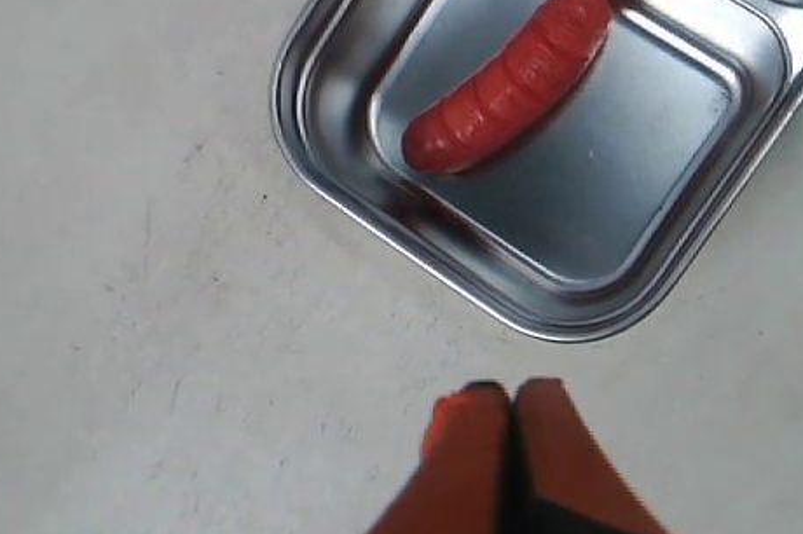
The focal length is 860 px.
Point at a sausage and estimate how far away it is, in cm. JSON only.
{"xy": [517, 88], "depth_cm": 30.4}
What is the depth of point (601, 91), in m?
0.323
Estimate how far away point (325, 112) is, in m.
0.306
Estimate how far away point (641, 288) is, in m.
0.279
